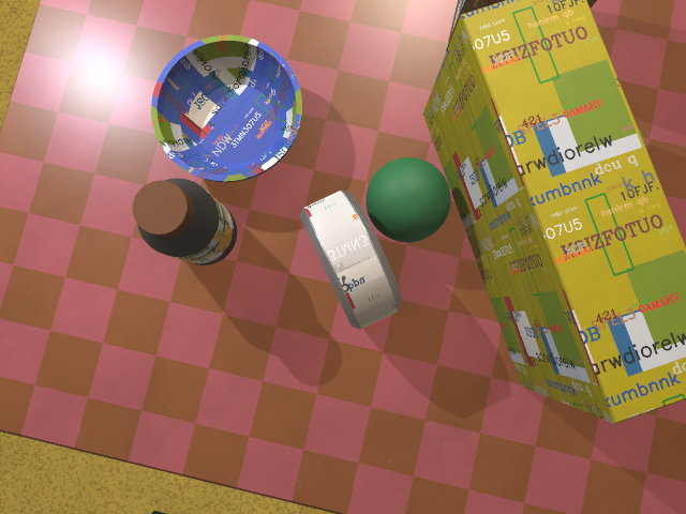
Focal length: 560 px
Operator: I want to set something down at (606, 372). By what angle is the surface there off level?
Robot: 0°
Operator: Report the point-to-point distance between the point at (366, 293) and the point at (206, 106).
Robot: 19.0 centimeters
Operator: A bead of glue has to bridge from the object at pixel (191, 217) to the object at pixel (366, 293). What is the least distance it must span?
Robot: 4.9 centimeters
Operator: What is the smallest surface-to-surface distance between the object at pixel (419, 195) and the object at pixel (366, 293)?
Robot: 0.7 centimeters
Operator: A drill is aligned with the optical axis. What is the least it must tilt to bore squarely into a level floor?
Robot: 6°
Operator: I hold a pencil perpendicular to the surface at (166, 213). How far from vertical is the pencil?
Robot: 0°
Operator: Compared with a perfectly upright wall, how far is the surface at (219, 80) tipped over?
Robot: 44°
